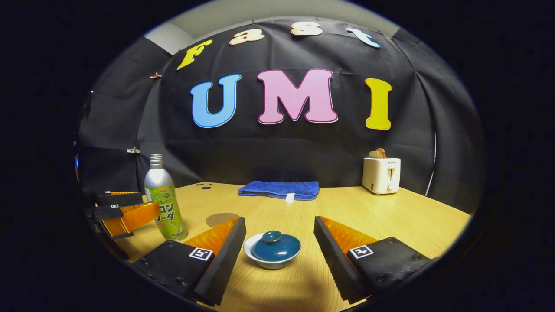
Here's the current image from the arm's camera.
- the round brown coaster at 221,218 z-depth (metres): 0.342
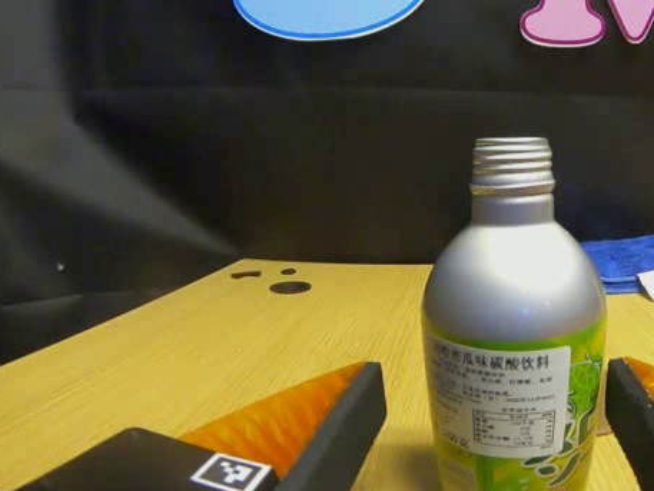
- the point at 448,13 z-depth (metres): 0.491
